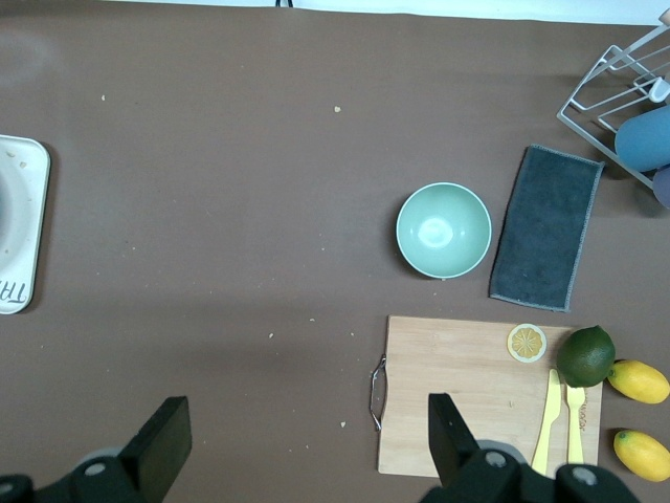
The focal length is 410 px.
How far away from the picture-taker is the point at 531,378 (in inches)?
23.74

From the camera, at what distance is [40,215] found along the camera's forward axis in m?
0.607

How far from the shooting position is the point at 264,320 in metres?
0.611

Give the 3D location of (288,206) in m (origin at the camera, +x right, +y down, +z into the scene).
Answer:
(-0.074, -0.070, 0.612)

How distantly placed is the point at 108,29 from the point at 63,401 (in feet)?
1.870

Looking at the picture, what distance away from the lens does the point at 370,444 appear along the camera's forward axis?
0.611 meters

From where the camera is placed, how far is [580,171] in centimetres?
60.8

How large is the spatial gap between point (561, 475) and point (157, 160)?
25.20 inches

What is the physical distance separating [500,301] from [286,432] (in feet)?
1.250

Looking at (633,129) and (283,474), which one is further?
(283,474)

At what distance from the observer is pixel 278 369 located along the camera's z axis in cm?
61.1

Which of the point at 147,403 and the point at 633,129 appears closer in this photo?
the point at 633,129

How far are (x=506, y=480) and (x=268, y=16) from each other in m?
0.679

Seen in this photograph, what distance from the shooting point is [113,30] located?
0.612 meters

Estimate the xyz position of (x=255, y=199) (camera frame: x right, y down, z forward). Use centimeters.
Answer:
(-12.3, -8.1, 61.2)

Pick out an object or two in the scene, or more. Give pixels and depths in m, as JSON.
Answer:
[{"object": "cutting board", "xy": [482, 393], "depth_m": 0.603}, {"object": "green bowl", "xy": [445, 230], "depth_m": 0.601}, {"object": "dark cloth", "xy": [546, 226], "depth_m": 0.610}]

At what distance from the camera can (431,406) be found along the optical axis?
143 mm
